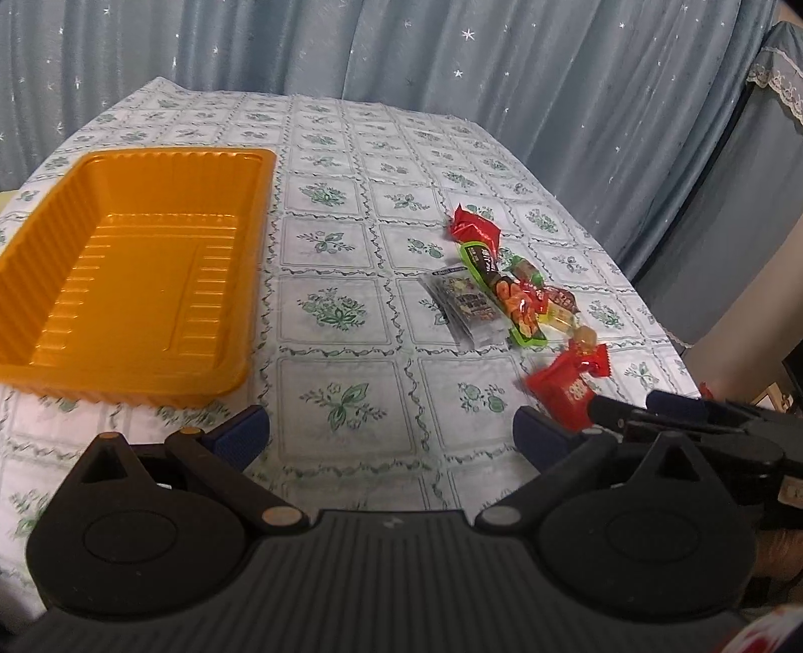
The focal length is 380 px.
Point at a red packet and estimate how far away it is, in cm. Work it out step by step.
Pixel: (466, 227)
Edge pixels: (452, 220), (498, 243)
Size in pixels = √((498 - 452)² + (243 - 220)²) = 51 px
Actual size ≈ 5.7 cm
Depth = focal length × actual size / size in pixels = 380 × 5.7 / 51 = 42.5 cm
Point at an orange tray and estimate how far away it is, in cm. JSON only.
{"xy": [129, 277], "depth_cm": 25.9}
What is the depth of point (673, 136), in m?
0.898
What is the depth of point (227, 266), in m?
0.296
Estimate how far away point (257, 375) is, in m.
0.238
